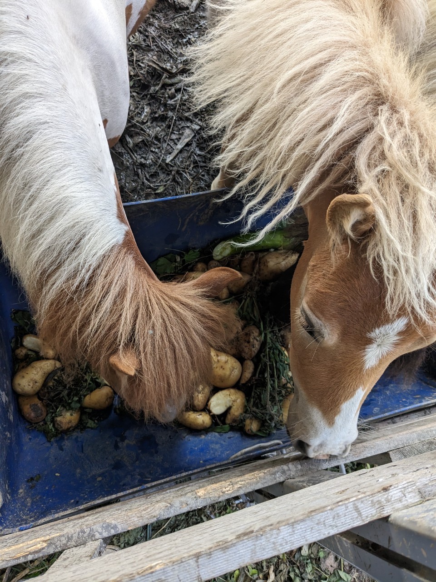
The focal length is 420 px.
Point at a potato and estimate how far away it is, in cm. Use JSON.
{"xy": [33, 376], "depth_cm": 78.0}
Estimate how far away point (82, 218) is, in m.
0.513
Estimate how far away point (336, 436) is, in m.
0.566
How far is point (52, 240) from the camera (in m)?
0.509
